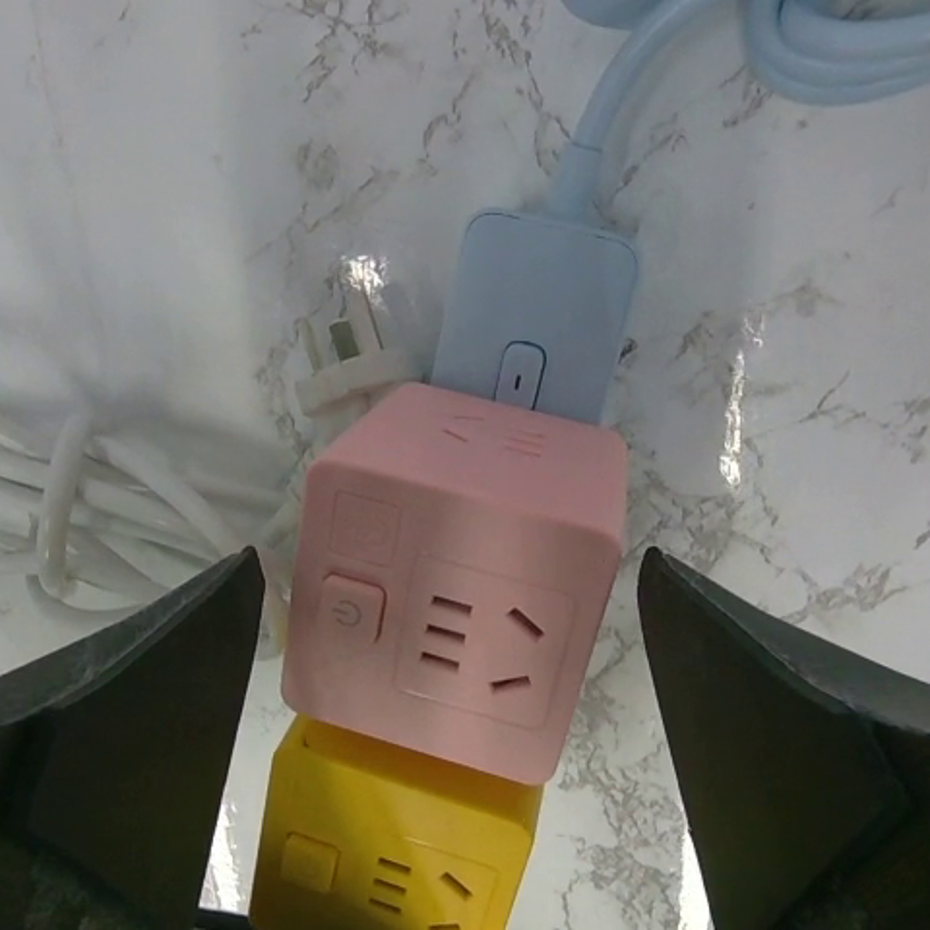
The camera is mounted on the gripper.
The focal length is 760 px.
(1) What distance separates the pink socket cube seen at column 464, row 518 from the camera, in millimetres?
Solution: 136 millimeters.
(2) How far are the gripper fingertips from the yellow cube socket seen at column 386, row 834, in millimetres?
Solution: 61 millimeters.
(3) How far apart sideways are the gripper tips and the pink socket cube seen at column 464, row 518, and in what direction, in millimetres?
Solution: 3 millimeters to the right.
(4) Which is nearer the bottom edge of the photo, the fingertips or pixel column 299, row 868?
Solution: Pixel column 299, row 868.
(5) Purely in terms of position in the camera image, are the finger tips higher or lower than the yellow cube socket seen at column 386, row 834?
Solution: Higher.
